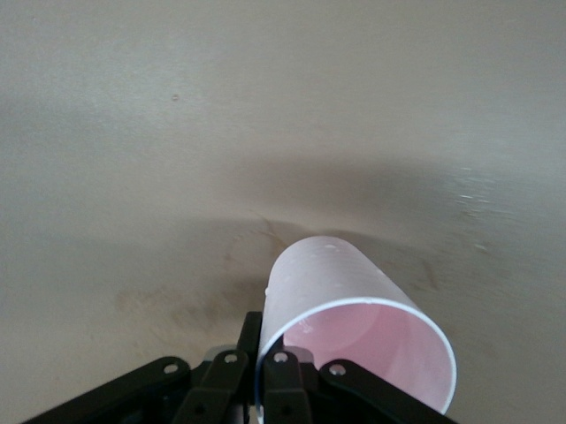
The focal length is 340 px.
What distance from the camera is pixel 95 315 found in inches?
8.95

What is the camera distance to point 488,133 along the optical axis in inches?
8.20

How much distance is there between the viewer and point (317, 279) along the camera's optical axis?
146 mm

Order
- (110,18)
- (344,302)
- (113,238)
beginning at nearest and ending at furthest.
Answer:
1. (344,302)
2. (110,18)
3. (113,238)

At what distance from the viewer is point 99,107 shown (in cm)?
20.0

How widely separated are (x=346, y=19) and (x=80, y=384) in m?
0.294

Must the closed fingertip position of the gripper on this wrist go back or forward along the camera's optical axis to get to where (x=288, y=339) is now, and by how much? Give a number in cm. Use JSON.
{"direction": "forward", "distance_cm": 4.3}

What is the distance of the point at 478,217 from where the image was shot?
219 mm

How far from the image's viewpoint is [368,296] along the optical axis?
12.2cm

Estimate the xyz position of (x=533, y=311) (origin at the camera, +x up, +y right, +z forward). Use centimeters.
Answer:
(-6.6, 17.1, 23.4)

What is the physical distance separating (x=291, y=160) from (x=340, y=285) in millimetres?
99

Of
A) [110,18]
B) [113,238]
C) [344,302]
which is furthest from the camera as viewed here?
[113,238]

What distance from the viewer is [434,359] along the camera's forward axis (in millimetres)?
143

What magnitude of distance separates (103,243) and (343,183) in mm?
156

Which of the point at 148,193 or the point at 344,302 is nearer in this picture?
the point at 344,302

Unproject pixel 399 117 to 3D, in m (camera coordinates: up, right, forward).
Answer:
(0.059, 0.068, 0.205)

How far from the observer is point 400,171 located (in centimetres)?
21.2

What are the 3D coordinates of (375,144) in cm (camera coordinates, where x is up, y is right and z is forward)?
(4.3, 5.4, 20.8)

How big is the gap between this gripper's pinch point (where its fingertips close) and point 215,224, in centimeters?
8.4

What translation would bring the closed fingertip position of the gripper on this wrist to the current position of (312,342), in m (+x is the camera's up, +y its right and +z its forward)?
(-0.013, 0.026, 0.040)

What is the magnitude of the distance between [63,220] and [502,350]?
1.011 feet

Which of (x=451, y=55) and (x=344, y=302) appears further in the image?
(x=451, y=55)

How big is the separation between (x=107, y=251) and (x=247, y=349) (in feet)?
0.448

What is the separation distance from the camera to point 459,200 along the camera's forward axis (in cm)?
21.7

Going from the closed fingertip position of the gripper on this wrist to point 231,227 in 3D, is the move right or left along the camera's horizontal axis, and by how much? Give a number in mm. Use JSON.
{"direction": "left", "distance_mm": 24}

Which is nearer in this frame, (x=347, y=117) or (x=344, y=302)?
(x=344, y=302)

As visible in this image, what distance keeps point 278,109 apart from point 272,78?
1.8 cm
